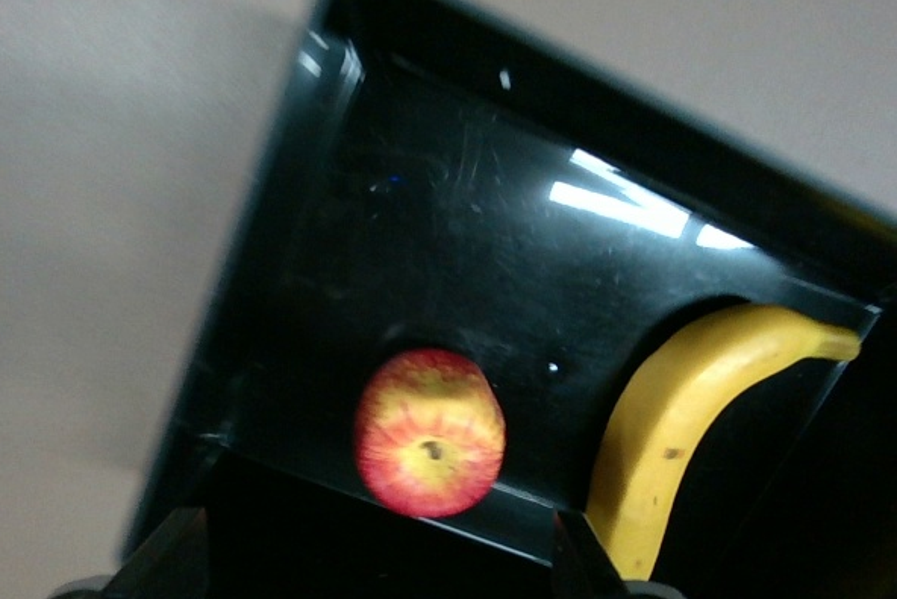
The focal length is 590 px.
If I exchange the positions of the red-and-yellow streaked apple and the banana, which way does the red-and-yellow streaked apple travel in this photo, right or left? Right.
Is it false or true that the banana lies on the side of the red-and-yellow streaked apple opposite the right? False.
